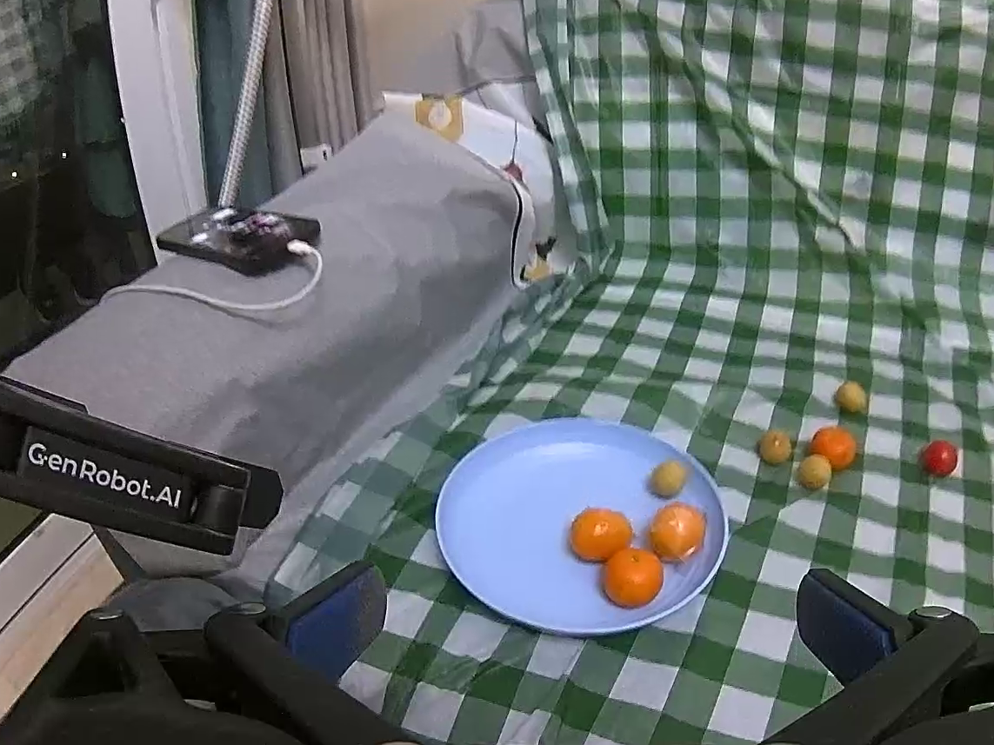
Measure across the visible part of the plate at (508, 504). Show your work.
True span ≈ 19.6 cm
Edges: (436, 527), (728, 527)
Span in pixels = 728 - 436 = 292 px
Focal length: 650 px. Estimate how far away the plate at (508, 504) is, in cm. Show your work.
Distance = focal length * true span / span in pixels = 650 * 19.6 / 292 = 43.6 cm
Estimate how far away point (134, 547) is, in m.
0.32
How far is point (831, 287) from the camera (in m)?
0.68
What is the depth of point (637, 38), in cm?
67.9
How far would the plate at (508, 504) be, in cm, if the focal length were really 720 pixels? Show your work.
Distance = focal length * true span / span in pixels = 720 * 19.6 / 292 = 48.3 cm
